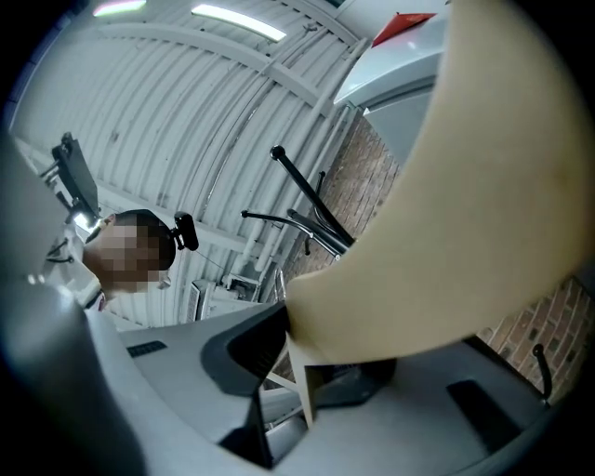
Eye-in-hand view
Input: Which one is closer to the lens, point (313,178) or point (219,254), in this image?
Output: point (313,178)
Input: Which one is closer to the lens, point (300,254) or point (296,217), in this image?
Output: point (296,217)
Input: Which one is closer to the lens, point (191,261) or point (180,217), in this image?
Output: point (180,217)
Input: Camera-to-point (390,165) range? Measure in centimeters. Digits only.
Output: 76
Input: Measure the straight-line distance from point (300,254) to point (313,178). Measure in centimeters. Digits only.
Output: 75
